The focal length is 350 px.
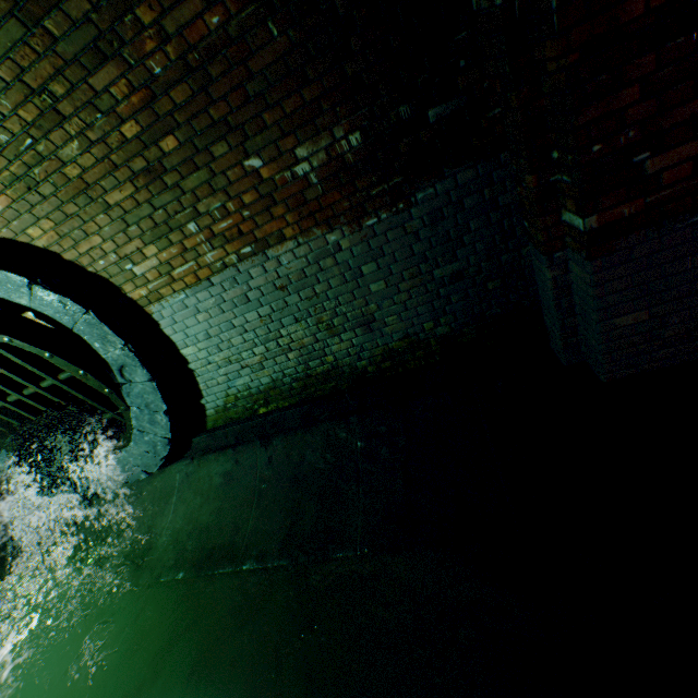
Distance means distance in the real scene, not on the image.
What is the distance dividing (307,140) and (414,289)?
1.44 m

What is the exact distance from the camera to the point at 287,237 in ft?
9.65

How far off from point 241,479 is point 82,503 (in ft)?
9.40

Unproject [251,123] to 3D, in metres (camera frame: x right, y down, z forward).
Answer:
(-0.68, -1.57, 2.44)

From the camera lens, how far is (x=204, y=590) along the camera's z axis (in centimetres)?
338

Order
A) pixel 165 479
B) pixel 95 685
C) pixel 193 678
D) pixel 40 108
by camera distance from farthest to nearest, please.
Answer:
pixel 165 479
pixel 95 685
pixel 193 678
pixel 40 108

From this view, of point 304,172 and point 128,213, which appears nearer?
point 304,172

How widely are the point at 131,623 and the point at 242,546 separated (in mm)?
1342

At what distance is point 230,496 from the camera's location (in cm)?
396

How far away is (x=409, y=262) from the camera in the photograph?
2.97m

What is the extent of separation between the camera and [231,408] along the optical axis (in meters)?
4.17

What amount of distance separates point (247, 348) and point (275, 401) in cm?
76

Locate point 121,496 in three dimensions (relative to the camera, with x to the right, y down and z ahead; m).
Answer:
(-3.08, 2.00, 4.73)

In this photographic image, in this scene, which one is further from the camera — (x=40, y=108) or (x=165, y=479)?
(x=165, y=479)

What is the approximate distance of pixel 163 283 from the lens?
10.8ft

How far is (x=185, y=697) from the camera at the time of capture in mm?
2676

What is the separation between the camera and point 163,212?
288 centimetres

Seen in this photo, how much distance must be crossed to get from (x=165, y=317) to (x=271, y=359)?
1.13m

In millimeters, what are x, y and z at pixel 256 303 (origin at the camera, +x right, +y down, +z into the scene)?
(-882, -433, 3340)

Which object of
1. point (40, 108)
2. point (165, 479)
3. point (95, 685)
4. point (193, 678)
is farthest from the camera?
point (165, 479)

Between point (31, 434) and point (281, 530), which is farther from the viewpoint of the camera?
point (31, 434)

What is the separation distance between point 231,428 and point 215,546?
1247 mm

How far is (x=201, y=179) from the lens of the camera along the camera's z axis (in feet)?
8.87
